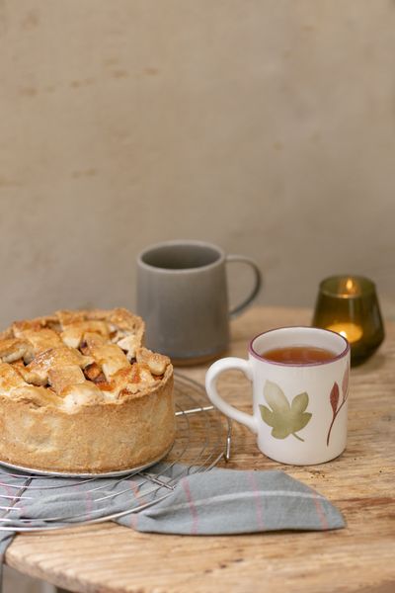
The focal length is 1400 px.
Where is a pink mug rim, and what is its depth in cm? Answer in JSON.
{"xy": [302, 364], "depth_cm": 118.4}
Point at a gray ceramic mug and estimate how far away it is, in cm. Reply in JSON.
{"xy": [188, 298], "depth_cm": 138.5}
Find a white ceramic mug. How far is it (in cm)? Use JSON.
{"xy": [292, 396], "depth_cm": 119.4}
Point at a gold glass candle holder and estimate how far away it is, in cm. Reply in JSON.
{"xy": [351, 313], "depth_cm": 138.0}
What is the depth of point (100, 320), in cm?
134.4
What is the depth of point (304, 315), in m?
1.541
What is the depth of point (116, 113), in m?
1.776
